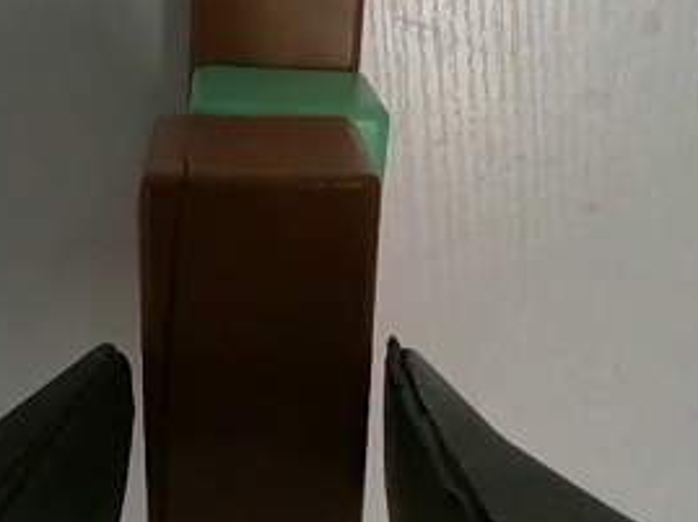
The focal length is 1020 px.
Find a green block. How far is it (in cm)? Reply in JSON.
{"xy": [284, 94], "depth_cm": 16.7}
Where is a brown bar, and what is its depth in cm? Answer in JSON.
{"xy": [260, 357], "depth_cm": 13.5}
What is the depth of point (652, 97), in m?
0.214
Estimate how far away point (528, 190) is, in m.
0.220
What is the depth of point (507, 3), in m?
0.204
